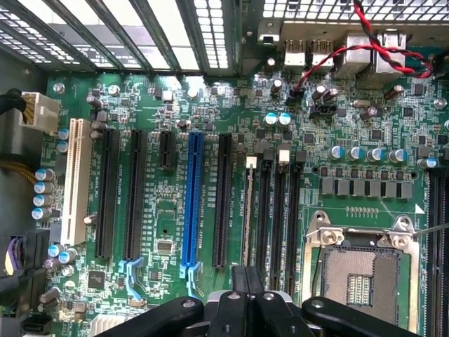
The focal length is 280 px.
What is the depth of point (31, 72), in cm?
19.5
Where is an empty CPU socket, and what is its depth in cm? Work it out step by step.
Pixel: (361, 278)
Edge pixels: (321, 280), (398, 286)
Apparent span = √((398 − 321)² + (286 − 280)²) = 77 px
Actual span ≈ 5.1 cm
Depth = focal length × actual span / apparent span = 280 × 5.1 / 77 = 18.5 cm
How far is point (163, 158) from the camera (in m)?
0.187
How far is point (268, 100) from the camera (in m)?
0.196
